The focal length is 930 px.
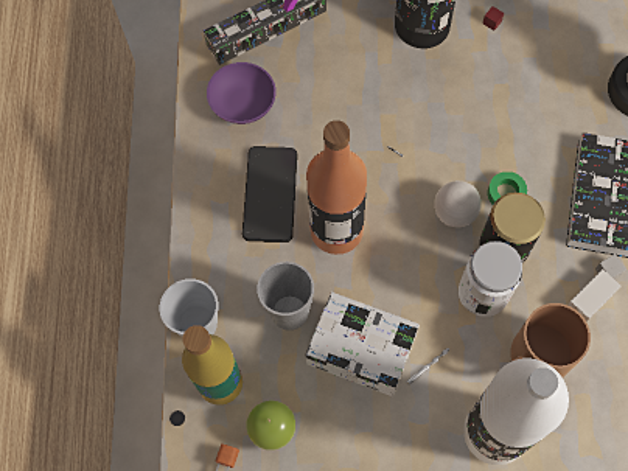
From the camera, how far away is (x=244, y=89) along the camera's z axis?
142.6cm

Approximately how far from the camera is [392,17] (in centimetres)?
147.2

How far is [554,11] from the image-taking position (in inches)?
57.93

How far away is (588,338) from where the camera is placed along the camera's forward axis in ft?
3.853

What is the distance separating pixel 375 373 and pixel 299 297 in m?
0.165

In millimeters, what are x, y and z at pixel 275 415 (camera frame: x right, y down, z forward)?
(-48, 230, 1192)

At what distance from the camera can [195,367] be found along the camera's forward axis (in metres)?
1.108

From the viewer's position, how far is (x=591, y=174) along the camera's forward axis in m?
1.336

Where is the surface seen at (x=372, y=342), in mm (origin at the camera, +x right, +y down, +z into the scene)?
(77, 141, 1223)

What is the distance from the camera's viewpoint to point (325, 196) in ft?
3.785

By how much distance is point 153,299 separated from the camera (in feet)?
6.643

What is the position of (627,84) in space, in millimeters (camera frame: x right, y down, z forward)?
(472, -228, 1381)

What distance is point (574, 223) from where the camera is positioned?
4.296 ft

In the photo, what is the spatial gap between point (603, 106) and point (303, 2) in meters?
0.486
